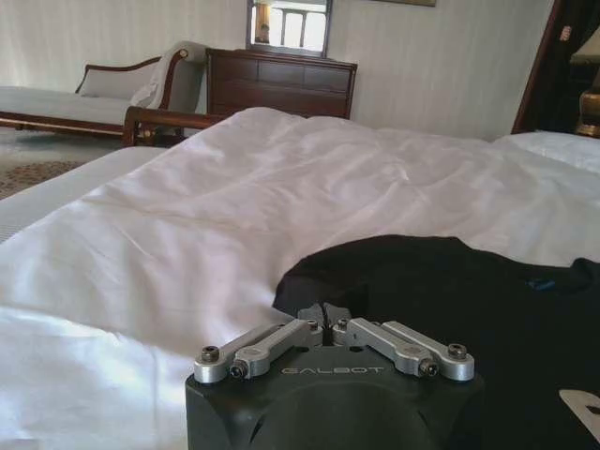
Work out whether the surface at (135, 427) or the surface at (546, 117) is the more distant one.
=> The surface at (546, 117).
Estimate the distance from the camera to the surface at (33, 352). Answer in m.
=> 0.21 meters.
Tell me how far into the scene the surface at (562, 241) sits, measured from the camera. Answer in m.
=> 0.52 meters.
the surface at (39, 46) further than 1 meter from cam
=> Yes.
